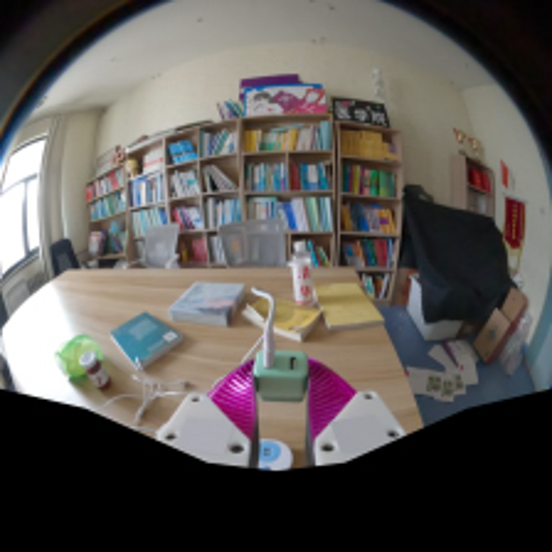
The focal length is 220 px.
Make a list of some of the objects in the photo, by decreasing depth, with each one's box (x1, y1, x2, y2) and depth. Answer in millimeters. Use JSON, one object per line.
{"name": "gray mesh chair", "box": [128, 224, 180, 269], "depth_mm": 1932}
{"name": "wooden bookshelf", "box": [242, 113, 335, 266], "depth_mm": 1926}
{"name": "wooden bookshelf", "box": [335, 121, 404, 306], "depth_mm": 1513}
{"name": "gray mesh chair", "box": [219, 219, 286, 266], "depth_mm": 1480}
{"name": "cardboard box", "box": [407, 274, 461, 340], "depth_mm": 1267}
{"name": "light blue book", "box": [170, 281, 244, 325], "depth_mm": 669}
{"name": "yellow book", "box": [315, 283, 384, 330], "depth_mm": 656}
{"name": "white plastic bottle", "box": [288, 242, 315, 306], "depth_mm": 628}
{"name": "yellow book", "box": [242, 298, 320, 340], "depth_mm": 591}
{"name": "teal book", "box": [111, 313, 182, 370], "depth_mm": 521}
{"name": "white cable", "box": [99, 375, 190, 429], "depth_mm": 374}

